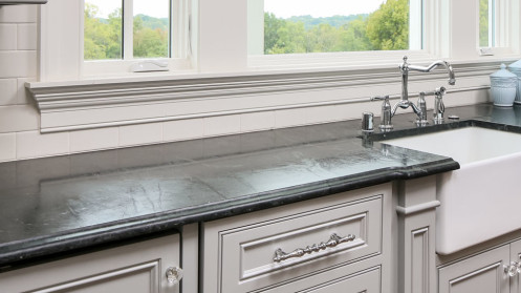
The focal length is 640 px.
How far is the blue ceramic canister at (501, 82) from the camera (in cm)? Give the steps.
Edges: (503, 63), (503, 107)
True size ≈ 21.3 cm
Size in pixels = 107 − 63 = 44 px
Depth = focal length × true size ÷ size in pixels = 640 × 21.3 ÷ 44 = 309.8 cm
